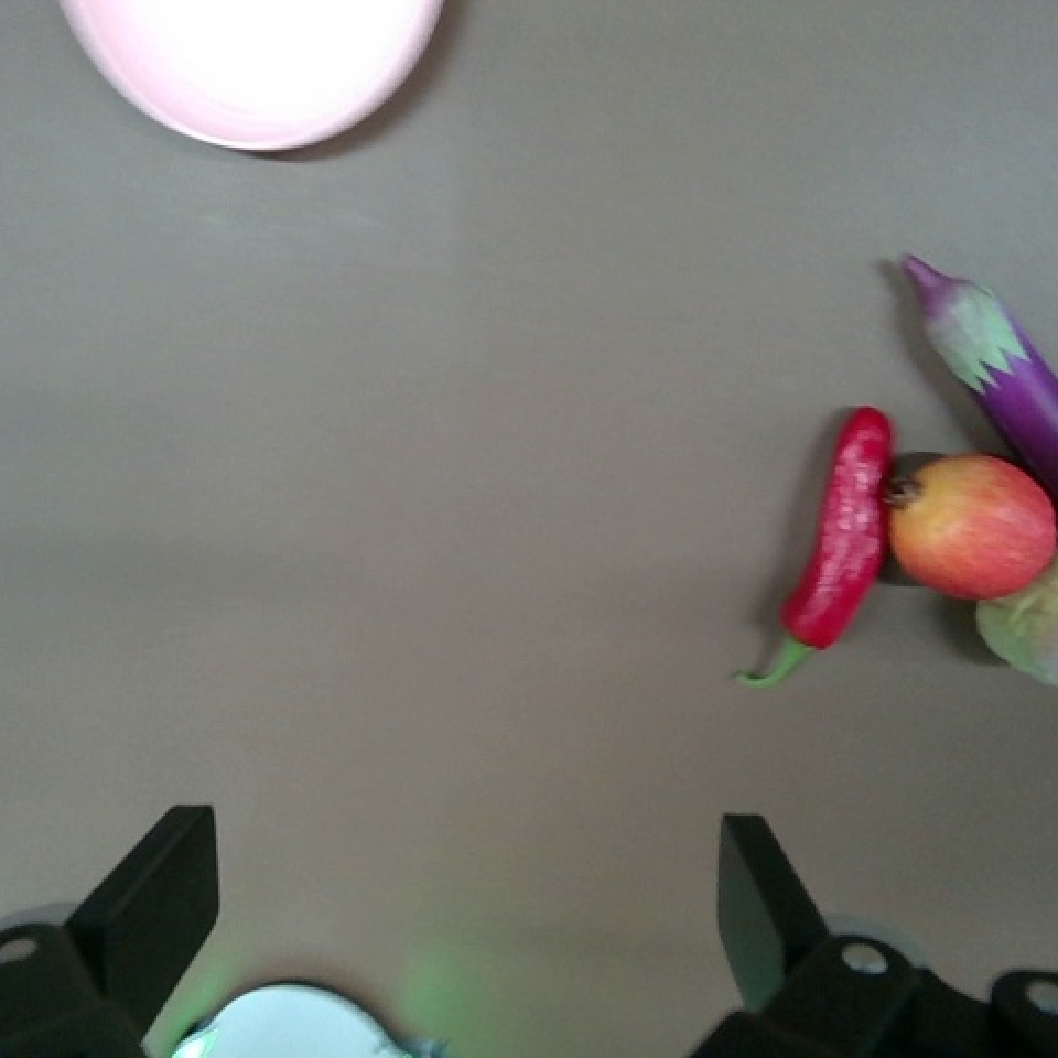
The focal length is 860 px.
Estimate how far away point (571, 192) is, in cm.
45.3
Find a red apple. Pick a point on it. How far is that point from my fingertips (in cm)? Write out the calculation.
Where the fingertips would meet: at (468, 861), depth ~ 16.4 cm
Red apple: at (973, 527), depth ~ 42.0 cm
Ahead = object depth - fingertip depth = 42.0 - 16.4 = 25.6 cm
Right of the fingertips ~ 23.3 cm
Down from the fingertips ~ -6.7 cm
Distance = sqrt(ahead**2 + right**2 + down**2) = sqrt(25.6**2 + 23.3**2 + (-6.7)**2) = 35.3 cm
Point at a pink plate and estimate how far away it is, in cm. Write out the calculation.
Location: (247, 76)
Opposite edges: (104, 74), (406, 74)
Size in the image = 406 - 104 = 302 px
True size ~ 15.6 cm
Depth = focal length * true size / size in the image = 860 * 15.6 / 302 = 44.4 cm
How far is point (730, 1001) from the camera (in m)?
0.59
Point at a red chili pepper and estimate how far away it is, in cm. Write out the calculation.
Location: (851, 549)
Opposite edges: (786, 675), (891, 427)
Size in the image = sqrt((891 - 786)**2 + (675 - 427)**2) = 269 px
True size ~ 15.6 cm
Depth = focal length * true size / size in the image = 860 * 15.6 / 269 = 49.9 cm
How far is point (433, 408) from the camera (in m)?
0.49
